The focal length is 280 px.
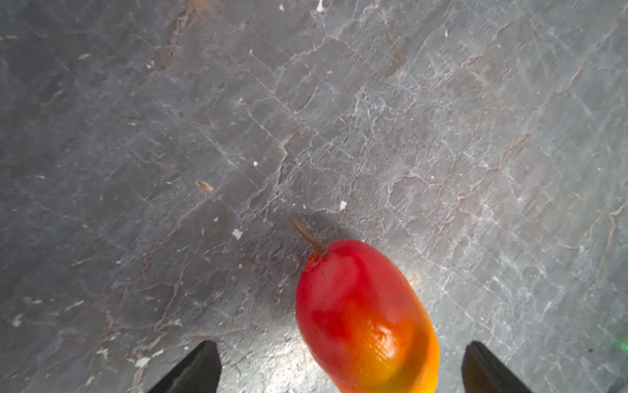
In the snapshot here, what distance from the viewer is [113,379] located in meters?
0.128

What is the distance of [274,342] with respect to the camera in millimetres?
138

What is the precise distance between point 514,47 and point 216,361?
0.218m

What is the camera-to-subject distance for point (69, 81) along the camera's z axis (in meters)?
0.126

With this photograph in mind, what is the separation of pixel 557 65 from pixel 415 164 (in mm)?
120

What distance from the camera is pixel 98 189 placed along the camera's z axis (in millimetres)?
127

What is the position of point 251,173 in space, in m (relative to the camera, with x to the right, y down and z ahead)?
(-0.029, -0.010, 0.137)

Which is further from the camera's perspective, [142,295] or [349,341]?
[142,295]

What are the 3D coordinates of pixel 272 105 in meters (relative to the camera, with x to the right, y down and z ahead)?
(-0.019, -0.041, 0.139)

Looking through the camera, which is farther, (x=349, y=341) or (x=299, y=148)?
(x=299, y=148)

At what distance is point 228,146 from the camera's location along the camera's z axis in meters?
0.135

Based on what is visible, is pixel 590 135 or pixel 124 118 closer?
pixel 124 118

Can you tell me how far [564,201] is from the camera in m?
0.168

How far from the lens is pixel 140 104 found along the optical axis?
0.426 ft

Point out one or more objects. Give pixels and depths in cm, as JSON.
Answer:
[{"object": "tabletop", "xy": [107, 131], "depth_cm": 12.8}]

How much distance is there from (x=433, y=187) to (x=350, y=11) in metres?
0.098

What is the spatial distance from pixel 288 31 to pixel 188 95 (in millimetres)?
56

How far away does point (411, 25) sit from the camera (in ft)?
0.494
